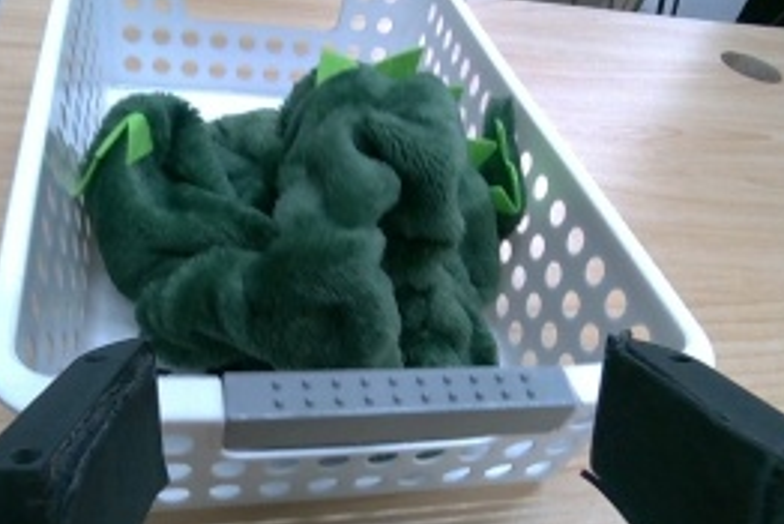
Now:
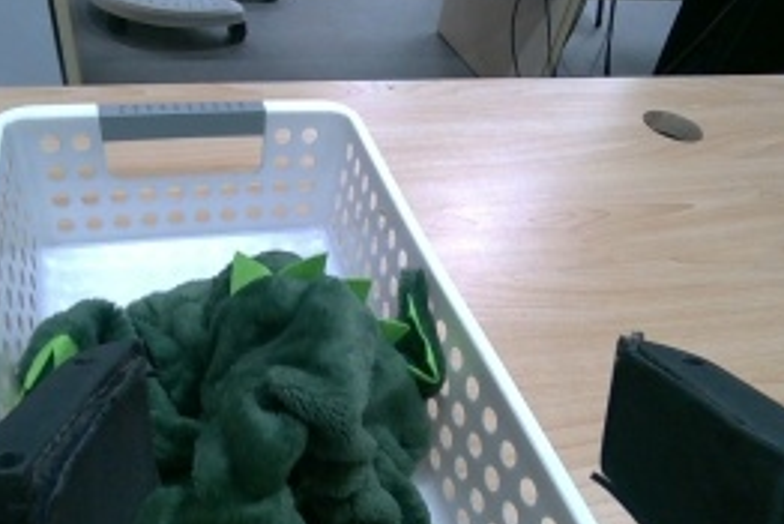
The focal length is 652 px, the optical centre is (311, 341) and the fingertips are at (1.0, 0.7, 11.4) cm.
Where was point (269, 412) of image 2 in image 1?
[364, 154]
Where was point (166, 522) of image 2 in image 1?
[239, 274]
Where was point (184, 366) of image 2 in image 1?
[253, 178]
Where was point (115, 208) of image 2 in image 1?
[185, 51]
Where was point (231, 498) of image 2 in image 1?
[322, 224]
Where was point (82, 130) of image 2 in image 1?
out of view
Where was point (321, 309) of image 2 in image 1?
[419, 84]
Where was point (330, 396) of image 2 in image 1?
[432, 142]
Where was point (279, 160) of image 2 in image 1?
[357, 19]
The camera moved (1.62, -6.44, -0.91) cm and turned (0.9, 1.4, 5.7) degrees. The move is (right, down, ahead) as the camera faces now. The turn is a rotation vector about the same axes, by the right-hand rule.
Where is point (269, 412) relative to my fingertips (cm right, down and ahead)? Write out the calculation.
Match in image 1: (364, 154)
Lens distortion: small
Without the rotation = (364, 154) rotated by (-0.9, -1.4, -5.7) degrees = (330, 162)
Disparity in y = 162 - 412 = -250 px
Pixels from centre = 162 - 341 = -179 px
Depth = (focal length · move down - pixels from centre · move ahead) / disparity = (652 · (-6.44) - (-179) · (-0.91)) / (-250) = (-4198.88 - 162.89) / (-250) = -4361.77 / (-250) = 17.4 cm
Right of the camera = (x - centre x) · depth / focal length = (269 - 311) · 17.4 / 652 = -1.1 cm
Down from the camera = (y - centre y) · depth / focal length = (412 - 341) · 17.4 / 652 = 1.9 cm
Offset = (right, down, depth) - fingertips = (-1.1, 1.9, 17.4) - (1.0, 0.7, 11.4) = (-2.1, 1.2, 6.0) cm
If I closed now, would that point be between the fingertips? no
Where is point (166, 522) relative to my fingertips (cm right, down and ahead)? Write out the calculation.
Match in image 1: (239, 274)
Lens distortion: small
Without the rotation = (239, 274) rotated by (-0.9, -1.4, -5.7) degrees = (217, 292)
Disparity in y = 292 - 522 = -230 px
Pixels from centre = 292 - 341 = -49 px
Depth = (focal length · move down - pixels from centre · move ahead) / disparity = (652 · (-6.44) - (-49) · (-0.91)) / (-230) = (-4198.88 - 44.59) / (-230) = -4243.47 / (-230) = 18.4 cm
Right of the camera = (x - centre x) · depth / focal length = (166 - 311) · 18.4 / 652 = -4.1 cm
Down from the camera = (y - centre y) · depth / focal length = (522 - 341) · 18.4 / 652 = 5.1 cm
Offset = (right, down, depth) - fingertips = (-4.1, 5.1, 18.4) - (1.0, 0.7, 11.4) = (-5.1, 4.4, 7.0) cm
If I closed now, would that point be between the fingertips? no
